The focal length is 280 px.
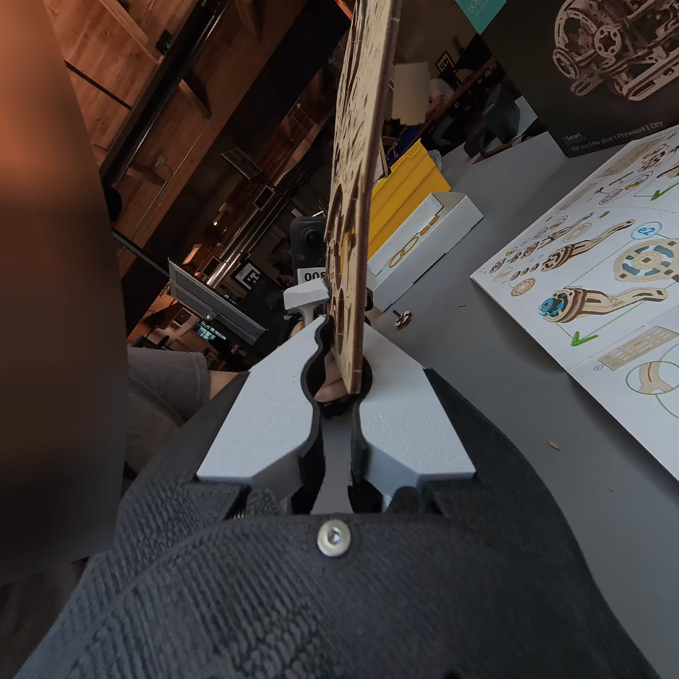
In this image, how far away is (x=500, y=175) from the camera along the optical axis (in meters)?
0.377

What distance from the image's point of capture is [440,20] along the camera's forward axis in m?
4.160

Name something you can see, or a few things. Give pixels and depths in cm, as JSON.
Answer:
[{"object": "dark kit box", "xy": [606, 73], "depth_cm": 18.5}, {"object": "small wooden peg", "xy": [402, 318], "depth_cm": 32.0}, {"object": "white tray", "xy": [426, 238], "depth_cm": 34.9}]

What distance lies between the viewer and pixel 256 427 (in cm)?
7.5

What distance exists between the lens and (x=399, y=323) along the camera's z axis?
1.041 feet

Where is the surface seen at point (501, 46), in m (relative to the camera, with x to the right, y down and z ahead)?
(0.128, -0.231, 0.225)

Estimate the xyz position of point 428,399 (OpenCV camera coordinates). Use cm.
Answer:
(2.6, 1.8, 8.3)

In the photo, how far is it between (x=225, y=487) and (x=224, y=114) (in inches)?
223.87

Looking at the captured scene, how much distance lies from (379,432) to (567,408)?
0.356ft

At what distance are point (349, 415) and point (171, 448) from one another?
227 mm

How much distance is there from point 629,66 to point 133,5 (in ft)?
14.298

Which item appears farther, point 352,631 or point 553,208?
point 553,208

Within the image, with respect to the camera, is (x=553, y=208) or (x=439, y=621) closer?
(x=439, y=621)

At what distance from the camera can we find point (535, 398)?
0.472ft

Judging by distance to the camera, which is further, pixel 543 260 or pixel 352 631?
pixel 543 260

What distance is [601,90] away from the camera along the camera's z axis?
0.197 meters

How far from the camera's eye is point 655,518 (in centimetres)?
8.9

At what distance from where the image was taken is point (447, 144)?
3.476m
